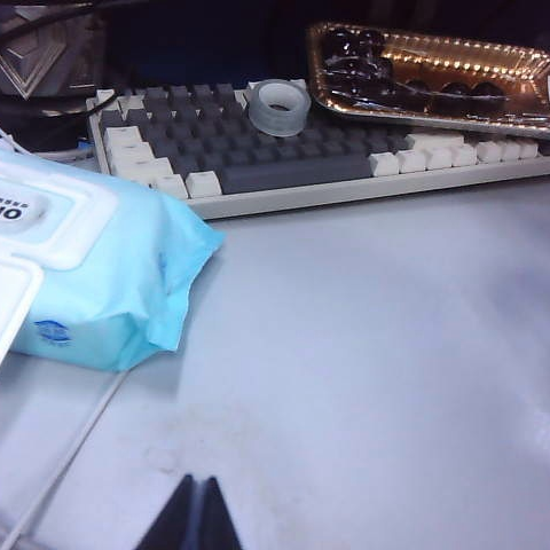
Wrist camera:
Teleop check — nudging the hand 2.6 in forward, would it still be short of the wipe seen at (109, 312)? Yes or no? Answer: yes
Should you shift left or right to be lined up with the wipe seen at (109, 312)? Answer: left
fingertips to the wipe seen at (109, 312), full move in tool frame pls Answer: 2.2 in to the left, 1.9 in down, 5.2 in forward
